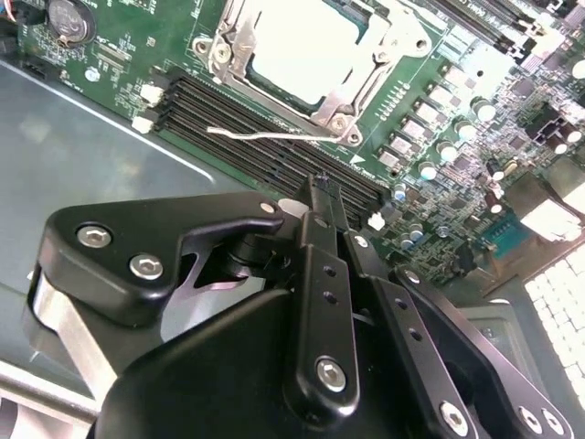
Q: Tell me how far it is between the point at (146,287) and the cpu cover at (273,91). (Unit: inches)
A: approx. 5.8in
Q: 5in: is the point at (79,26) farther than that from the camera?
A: yes
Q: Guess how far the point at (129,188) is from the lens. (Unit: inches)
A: approx. 7.6in
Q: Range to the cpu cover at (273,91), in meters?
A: approx. 0.191m
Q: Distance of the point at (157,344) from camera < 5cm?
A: no
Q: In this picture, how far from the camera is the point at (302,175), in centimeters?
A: approx. 22.0cm
